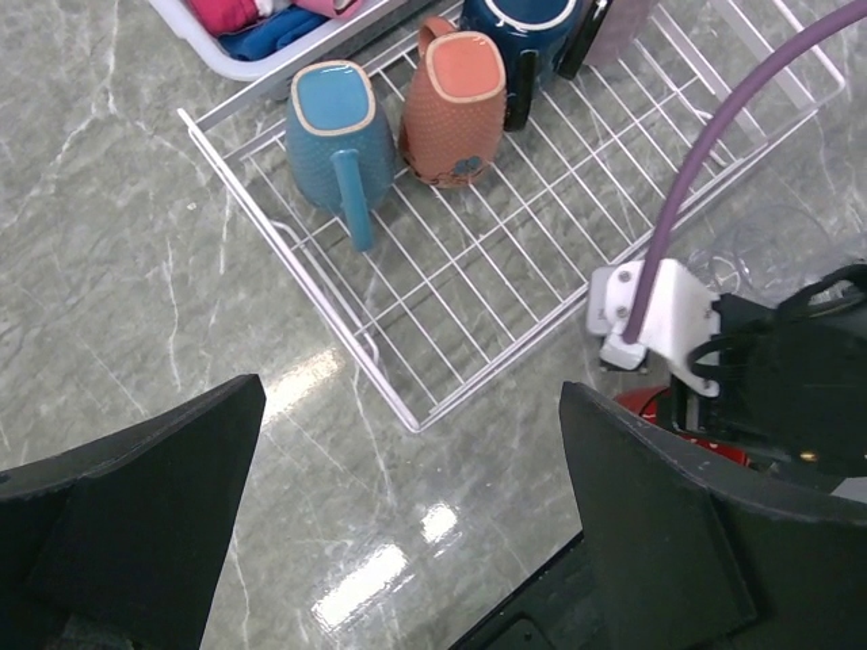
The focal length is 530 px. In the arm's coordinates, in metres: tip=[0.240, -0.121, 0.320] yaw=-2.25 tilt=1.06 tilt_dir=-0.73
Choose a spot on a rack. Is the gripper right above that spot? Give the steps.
Rack: pixel (477, 270)
Where the gripper would land: (396, 410)
Offset right in the picture ≈ 0.070 m
Offset up in the picture ≈ 0.128 m
Picture right, in the arm's axes = (cos(yaw), sin(yaw)) = (cos(-2.25), sin(-2.25)) = (-0.628, -0.778)
Picture up, in the arm's axes = (-sin(yaw), cos(yaw)) = (0.778, -0.628)
Move = offset right * picture right + offset up * picture up = 0.070 * (-0.628, -0.778) + 0.128 * (0.778, -0.628) = (0.056, -0.135) m
New position = tip + move = (0.240, -0.121) + (0.056, -0.135) = (0.296, -0.256) m
Length of the move = sqrt(0.056^2 + (-0.135)^2) = 0.146 m
Lined up (within 0.02 m)? 0.146 >= 0.02, so no
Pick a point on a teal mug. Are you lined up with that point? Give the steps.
Teal mug: pixel (339, 132)
Where the gripper would land: (396, 410)
Offset right in the picture ≈ -0.041 m
Offset up in the picture ≈ 0.167 m
Picture right, in the arm's axes = (cos(yaw), sin(yaw)) = (cos(-2.25), sin(-2.25)) = (-0.628, -0.778)
Picture up, in the arm's axes = (-sin(yaw), cos(yaw)) = (0.778, -0.628)
Move = offset right * picture right + offset up * picture up = -0.041 * (-0.628, -0.778) + 0.167 * (0.778, -0.628) = (0.156, -0.073) m
New position = tip + move = (0.240, -0.121) + (0.156, -0.073) = (0.396, -0.194) m
Length of the move = sqrt(0.156^2 + (-0.073)^2) = 0.172 m
Lined up (within 0.02 m)? 0.172 >= 0.02, so no
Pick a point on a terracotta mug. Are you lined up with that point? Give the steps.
Terracotta mug: pixel (455, 98)
Where the gripper would land: (396, 410)
Offset right in the picture ≈ 0.031 m
Offset up in the picture ≈ 0.196 m
Picture right, in the arm's axes = (cos(yaw), sin(yaw)) = (cos(-2.25), sin(-2.25)) = (-0.628, -0.778)
Picture up, in the arm's axes = (-sin(yaw), cos(yaw)) = (0.778, -0.628)
Move = offset right * picture right + offset up * picture up = 0.031 * (-0.628, -0.778) + 0.196 * (0.778, -0.628) = (0.133, -0.147) m
New position = tip + move = (0.240, -0.121) + (0.133, -0.147) = (0.373, -0.268) m
Length of the move = sqrt(0.133^2 + (-0.147)^2) = 0.198 m
Lined up (within 0.02 m)? 0.198 >= 0.02, so no
